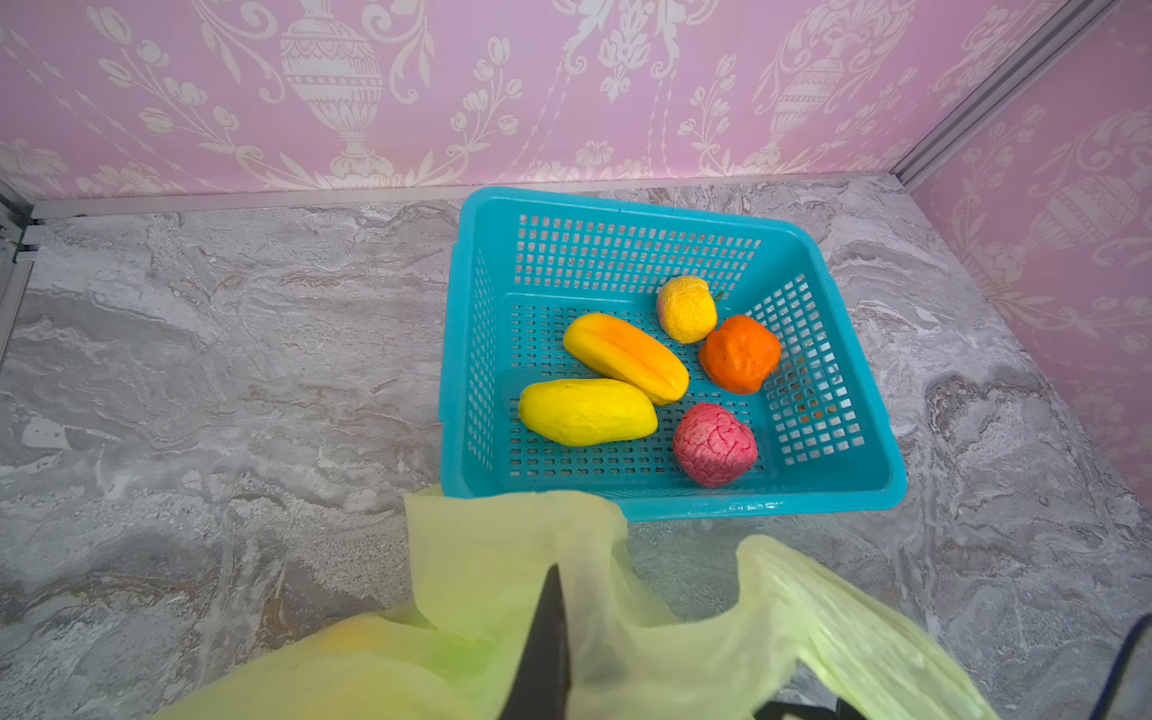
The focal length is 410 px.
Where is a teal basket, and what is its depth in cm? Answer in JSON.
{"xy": [674, 504], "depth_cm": 26.9}
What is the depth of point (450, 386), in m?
0.274
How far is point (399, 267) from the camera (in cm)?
42.6
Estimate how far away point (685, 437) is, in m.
0.353
